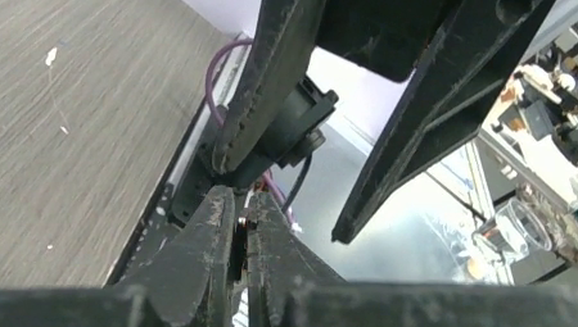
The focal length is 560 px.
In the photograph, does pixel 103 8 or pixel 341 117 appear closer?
pixel 103 8

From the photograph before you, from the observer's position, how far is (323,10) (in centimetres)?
18.9

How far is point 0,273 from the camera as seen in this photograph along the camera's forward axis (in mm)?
359

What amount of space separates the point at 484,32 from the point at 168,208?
392 millimetres

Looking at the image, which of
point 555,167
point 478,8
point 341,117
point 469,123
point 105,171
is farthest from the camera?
point 555,167

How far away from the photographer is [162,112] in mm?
581

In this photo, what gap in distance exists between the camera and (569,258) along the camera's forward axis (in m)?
1.760

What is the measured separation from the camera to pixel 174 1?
74.1 centimetres

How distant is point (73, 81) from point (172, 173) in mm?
130

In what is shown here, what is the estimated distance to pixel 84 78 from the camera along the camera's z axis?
20.71 inches

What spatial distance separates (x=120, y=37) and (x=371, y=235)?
39.4 centimetres

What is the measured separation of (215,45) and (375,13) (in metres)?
0.585

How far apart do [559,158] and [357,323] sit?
1.522 meters

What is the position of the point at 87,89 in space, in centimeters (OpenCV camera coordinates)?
(-19.5, -7.2, 52.2)

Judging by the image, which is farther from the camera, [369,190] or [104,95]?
[104,95]

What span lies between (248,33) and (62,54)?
0.341 metres

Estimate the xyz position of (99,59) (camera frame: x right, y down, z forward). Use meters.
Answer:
(-0.197, -0.108, 0.560)

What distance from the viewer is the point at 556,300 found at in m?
0.036

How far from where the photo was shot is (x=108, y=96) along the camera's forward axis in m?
0.535

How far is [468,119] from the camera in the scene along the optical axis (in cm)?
20.0

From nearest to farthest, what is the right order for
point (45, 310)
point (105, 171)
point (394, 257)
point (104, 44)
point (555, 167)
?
point (45, 310) < point (105, 171) < point (104, 44) < point (394, 257) < point (555, 167)

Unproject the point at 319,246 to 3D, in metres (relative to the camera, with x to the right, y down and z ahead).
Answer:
(0.033, 0.093, 0.632)
